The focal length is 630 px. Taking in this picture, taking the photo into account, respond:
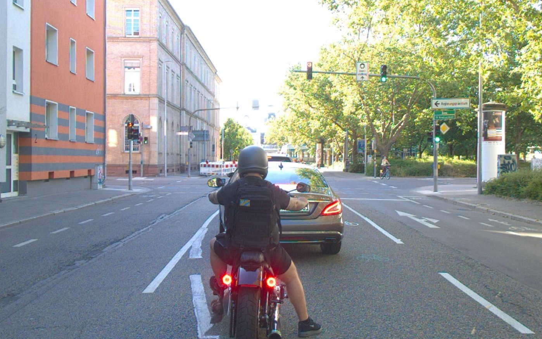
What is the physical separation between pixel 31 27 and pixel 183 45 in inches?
1543

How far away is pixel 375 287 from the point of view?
7584 mm

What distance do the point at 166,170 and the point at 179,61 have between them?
1395cm

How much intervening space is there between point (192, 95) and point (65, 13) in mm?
41880

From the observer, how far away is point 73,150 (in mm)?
26654

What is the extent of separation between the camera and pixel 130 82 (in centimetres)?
4889

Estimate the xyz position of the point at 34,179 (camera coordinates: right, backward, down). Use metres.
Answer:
(-8.33, -22.23, 0.34)

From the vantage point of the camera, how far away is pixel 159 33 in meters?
50.4

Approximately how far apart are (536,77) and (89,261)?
17.3 m

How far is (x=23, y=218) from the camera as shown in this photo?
1593 cm

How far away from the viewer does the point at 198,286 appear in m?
7.63

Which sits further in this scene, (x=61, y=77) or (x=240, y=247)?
(x=61, y=77)

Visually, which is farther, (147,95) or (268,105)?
(268,105)

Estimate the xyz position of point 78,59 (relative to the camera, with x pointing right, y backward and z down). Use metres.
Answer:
(-8.30, -27.09, -4.52)

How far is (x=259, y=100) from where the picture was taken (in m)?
51.9

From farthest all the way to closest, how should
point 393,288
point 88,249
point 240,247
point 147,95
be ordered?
point 147,95 > point 88,249 > point 393,288 > point 240,247

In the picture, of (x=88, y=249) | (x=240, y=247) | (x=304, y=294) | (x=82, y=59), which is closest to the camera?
(x=240, y=247)

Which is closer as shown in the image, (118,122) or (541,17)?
(541,17)

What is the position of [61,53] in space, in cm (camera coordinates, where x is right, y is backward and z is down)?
(-828, -2487, -438)

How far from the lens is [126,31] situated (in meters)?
48.5

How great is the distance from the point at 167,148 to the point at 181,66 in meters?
10.1

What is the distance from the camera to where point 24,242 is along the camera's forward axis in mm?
12016

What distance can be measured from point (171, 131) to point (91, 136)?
2559 centimetres
